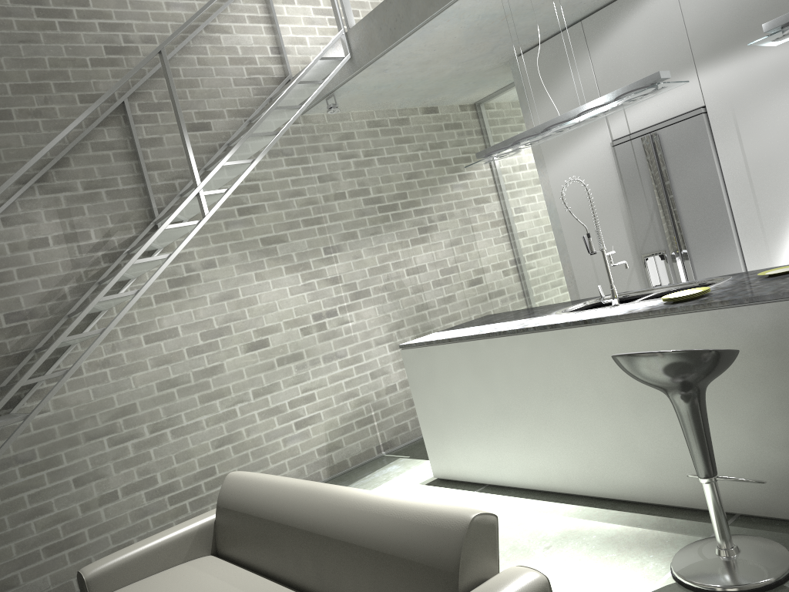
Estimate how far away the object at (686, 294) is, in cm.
322.4
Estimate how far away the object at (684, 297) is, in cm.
322.4
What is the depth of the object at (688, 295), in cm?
322.4
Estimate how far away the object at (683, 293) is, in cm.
322.4
